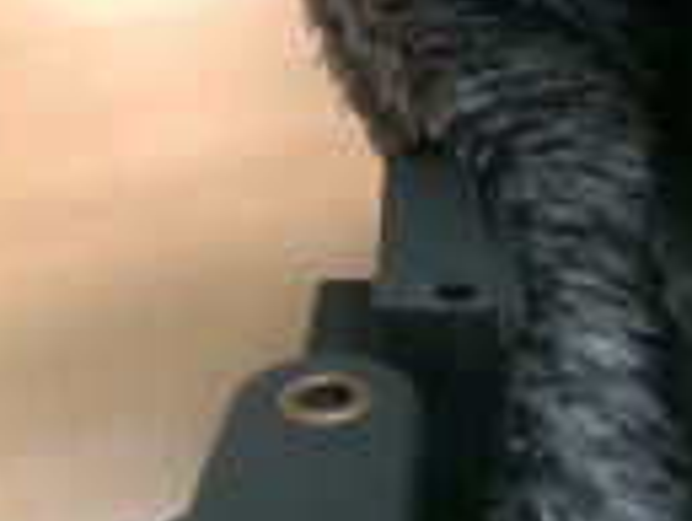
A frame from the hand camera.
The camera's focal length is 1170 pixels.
Question: Between the surface at (18, 292) and the surface at (356, 298), how far is it in m?
Answer: 0.102 metres

Question: Judging from the image, how far is the surface at (501, 206) from the surface at (426, 120) in m?
Answer: 0.013 metres

Question: Give me the range from the camera to the surface at (426, 120). Answer in m.
Answer: 0.105 metres

Question: how far is it the surface at (388, 61) to the surface at (490, 99)
Answer in m.
Answer: 0.014 metres

Question: Tell me if the surface at (18, 292) is beyond 0.09 metres from the camera. (Y/N)
Answer: Y

